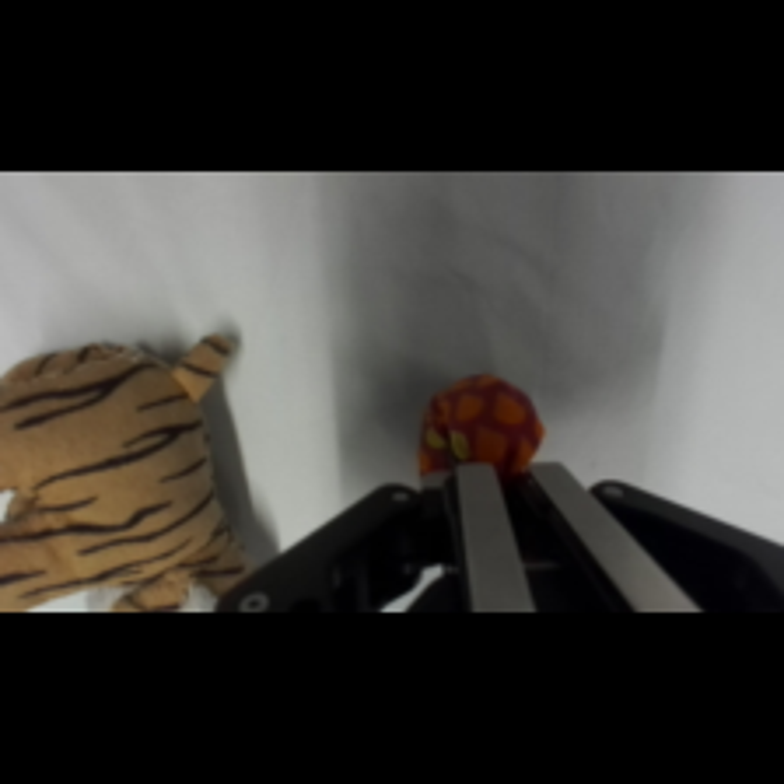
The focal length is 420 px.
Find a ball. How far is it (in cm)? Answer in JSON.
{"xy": [481, 425], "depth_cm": 13.1}
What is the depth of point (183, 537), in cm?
14.1
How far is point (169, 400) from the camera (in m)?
0.141
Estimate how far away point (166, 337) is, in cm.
16.4
